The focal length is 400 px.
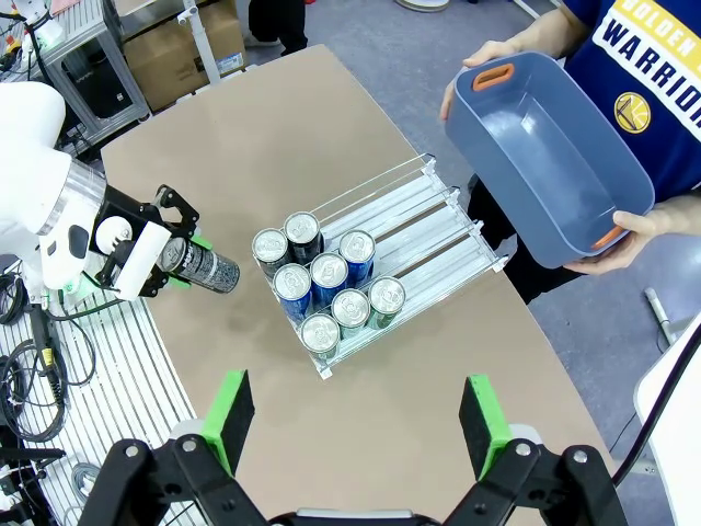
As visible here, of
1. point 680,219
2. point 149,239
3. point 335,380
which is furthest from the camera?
point 335,380

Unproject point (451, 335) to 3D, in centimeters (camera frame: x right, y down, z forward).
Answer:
(17.3, 10.9, 65.1)

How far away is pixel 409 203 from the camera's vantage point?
0.72 metres

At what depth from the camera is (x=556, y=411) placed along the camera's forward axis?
2.006 ft

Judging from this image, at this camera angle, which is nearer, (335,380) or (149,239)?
(149,239)

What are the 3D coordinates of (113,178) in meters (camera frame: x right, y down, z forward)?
(-0.514, -0.203, 0.731)

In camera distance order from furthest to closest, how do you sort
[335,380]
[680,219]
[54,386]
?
[54,386], [335,380], [680,219]

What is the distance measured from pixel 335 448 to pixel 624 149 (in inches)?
24.55

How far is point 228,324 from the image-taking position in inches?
25.51

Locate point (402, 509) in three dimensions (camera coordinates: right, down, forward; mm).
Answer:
(85, 387, 559)

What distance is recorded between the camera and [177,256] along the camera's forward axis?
17.81 inches

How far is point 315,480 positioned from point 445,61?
2188mm

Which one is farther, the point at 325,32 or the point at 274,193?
the point at 325,32

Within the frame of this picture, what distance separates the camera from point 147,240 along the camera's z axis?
1.058 feet

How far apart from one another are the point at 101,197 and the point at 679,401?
1.08m

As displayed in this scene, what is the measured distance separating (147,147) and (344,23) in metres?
1.83

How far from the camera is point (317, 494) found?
1.853ft

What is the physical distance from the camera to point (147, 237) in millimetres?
322

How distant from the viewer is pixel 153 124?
30.56 inches

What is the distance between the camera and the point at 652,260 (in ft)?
5.64

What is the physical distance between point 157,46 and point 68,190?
172.4 centimetres

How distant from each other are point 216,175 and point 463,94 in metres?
0.49

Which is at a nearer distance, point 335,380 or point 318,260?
point 318,260
